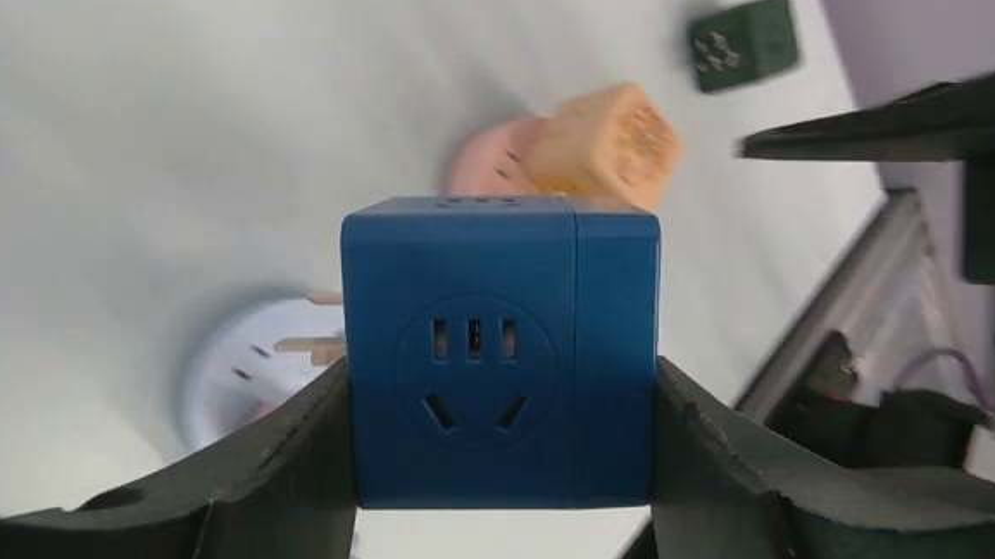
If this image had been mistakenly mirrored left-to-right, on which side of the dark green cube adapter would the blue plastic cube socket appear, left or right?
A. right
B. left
A. right

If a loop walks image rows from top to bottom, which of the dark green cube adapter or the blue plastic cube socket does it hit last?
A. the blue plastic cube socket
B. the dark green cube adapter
A. the blue plastic cube socket

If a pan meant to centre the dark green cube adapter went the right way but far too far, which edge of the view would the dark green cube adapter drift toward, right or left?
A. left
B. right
A. left

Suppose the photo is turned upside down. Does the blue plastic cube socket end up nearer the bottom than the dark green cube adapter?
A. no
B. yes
A. no

